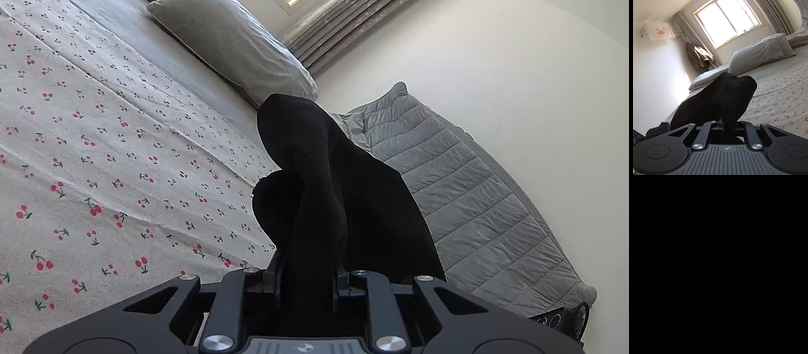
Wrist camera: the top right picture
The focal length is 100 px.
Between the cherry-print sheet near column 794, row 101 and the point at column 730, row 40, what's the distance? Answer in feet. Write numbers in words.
eight feet
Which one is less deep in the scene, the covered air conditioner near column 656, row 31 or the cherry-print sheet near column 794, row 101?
the cherry-print sheet
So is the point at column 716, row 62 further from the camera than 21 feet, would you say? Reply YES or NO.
NO
